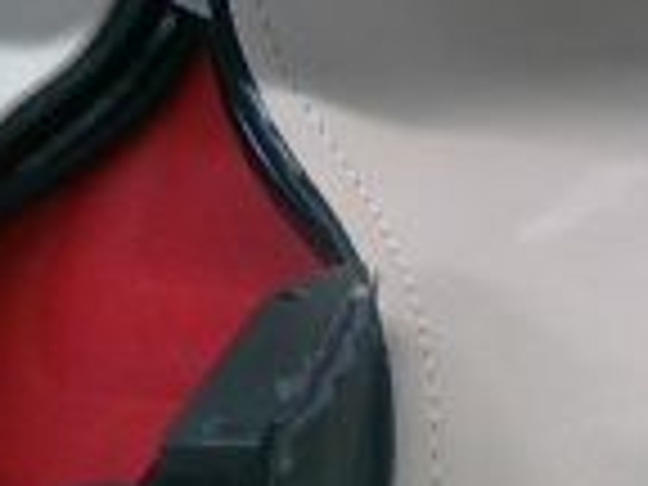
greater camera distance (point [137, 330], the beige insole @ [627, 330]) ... point [137, 330]
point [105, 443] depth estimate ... 16.6 cm
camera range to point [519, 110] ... 9.6 cm
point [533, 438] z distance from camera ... 8.3 cm
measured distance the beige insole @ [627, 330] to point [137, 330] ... 10.0 cm
